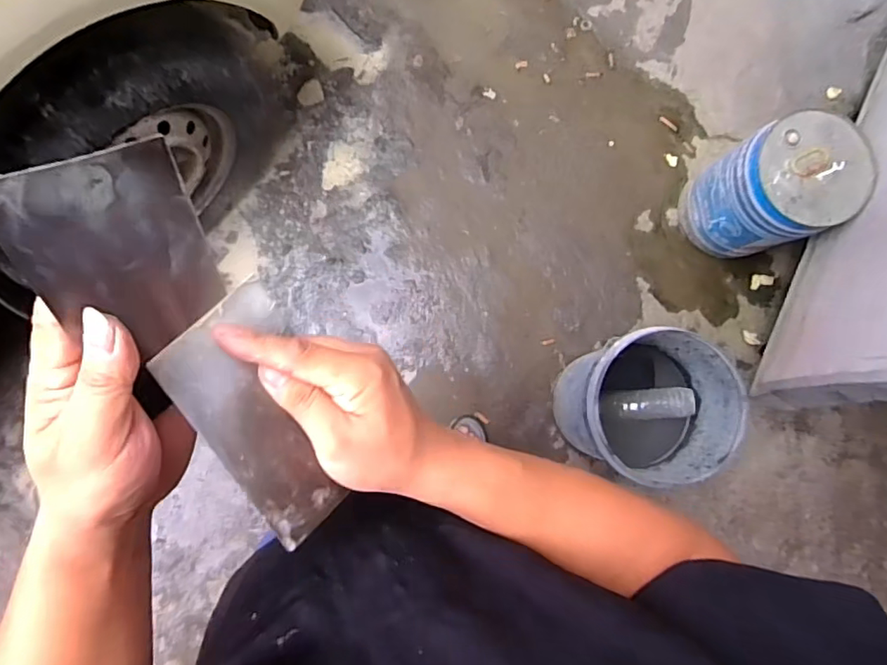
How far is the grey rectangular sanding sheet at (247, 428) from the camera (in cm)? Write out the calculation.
Edge pixels: (197, 319), (339, 504)
True size ≈ 12.9 cm
Size in the image = √((339 − 197)² + (504 − 319)²) = 233 px
Focal length ≈ 530 px
Depth = focal length × true size ÷ size in the image = 530 × 12.9 ÷ 233 = 29.3 cm
